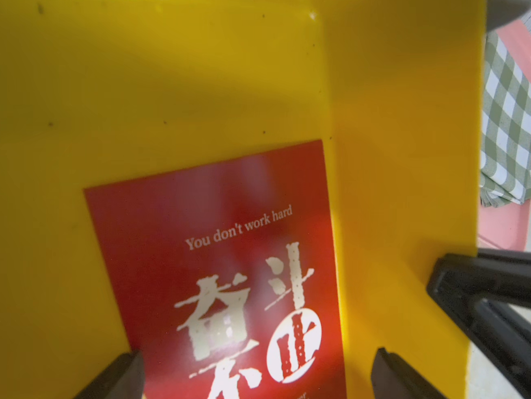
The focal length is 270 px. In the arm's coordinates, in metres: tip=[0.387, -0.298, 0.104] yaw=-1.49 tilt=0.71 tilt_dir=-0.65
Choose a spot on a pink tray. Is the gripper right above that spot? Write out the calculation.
Pink tray: pixel (501, 221)
Where the gripper would land: (232, 344)
Gap right in the picture ≈ 0.424 m
Gap up in the picture ≈ 0.040 m
Picture right, in the arm's axes = (cos(yaw), sin(yaw)) = (cos(-1.49), sin(-1.49)) = (0.081, -0.997)
Picture up, in the arm's axes = (-sin(yaw), cos(yaw)) = (0.997, 0.081)
Move = gap right * picture right + gap up * picture up = 0.424 * (0.081, -0.997) + 0.040 * (0.997, 0.081) = (0.074, -0.419) m
New position = tip + move = (0.387, -0.298) + (0.074, -0.419) = (0.461, -0.717) m
Length of the move = sqrt(0.074^2 + (-0.419)^2) = 0.425 m
Lined up (within 0.02 m)? 0.425 >= 0.02, so no
